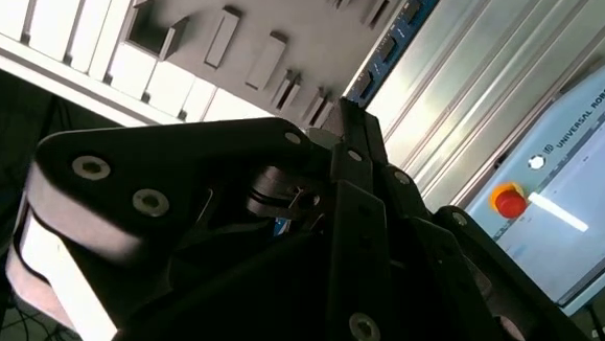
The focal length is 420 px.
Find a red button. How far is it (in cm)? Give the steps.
Pixel: (511, 205)
Opposite edges: (499, 194), (520, 214)
Span in pixels = √((520 − 499)² + (214 − 194)²) = 29 px
Physical span ≈ 3.0 cm
Depth = focal length × physical span / span in pixels = 420 × 3.0 / 29 = 43.4 cm
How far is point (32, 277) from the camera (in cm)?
8.2
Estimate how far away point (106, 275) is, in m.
0.068
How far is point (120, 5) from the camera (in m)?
0.378
